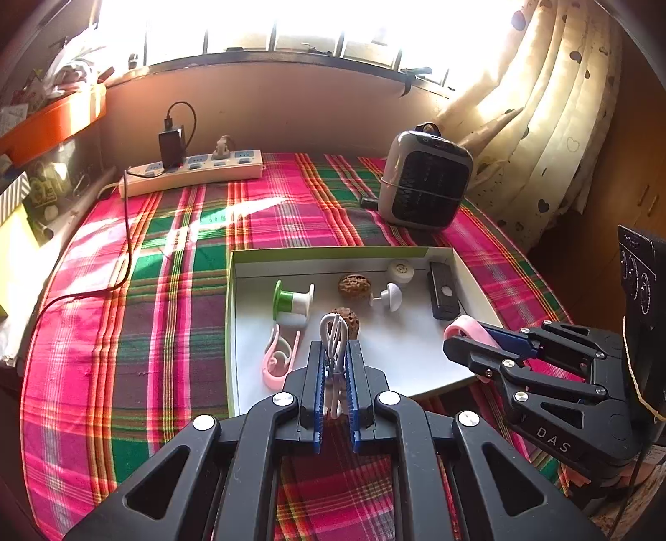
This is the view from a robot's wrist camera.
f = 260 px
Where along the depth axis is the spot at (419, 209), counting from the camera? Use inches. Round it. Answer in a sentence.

The depth of the spot at (419, 209) is 13 inches.

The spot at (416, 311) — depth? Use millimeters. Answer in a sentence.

From where the picture was taken, the spot at (416, 311) is about 246 millimeters away.

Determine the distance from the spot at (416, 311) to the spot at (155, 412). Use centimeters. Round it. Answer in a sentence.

The distance separating the spot at (416, 311) and the spot at (155, 412) is roughly 25 centimeters.

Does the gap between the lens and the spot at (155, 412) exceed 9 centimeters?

yes

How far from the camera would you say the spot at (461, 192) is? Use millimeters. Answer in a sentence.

The spot at (461, 192) lies at roughly 304 millimeters from the camera.

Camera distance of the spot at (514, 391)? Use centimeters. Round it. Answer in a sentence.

In camera coordinates, the spot at (514, 391) has a depth of 9 centimeters.

